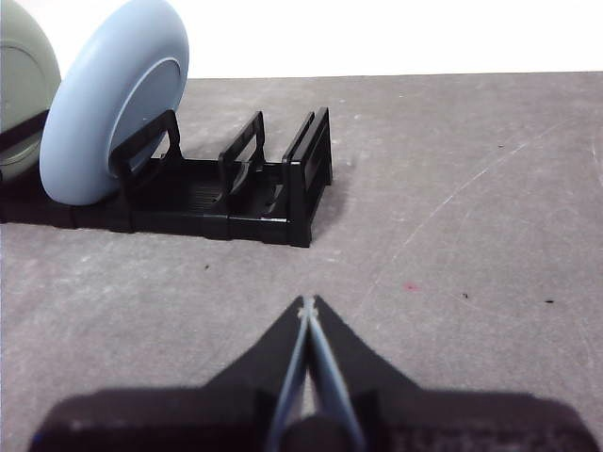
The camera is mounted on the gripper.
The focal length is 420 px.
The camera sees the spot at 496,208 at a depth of three hundred seventy-five millimetres.
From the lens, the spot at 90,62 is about two hundred eighty-five millimetres away.
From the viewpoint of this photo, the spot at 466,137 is five hundred one millimetres away.
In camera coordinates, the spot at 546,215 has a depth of three hundred sixty-two millimetres.
